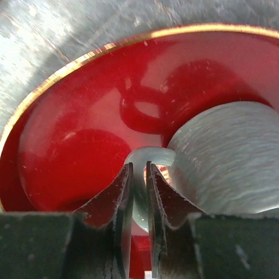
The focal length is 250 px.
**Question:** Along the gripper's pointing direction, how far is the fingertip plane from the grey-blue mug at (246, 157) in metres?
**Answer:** 0.005

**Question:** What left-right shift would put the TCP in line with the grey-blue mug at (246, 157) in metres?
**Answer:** right 0.064

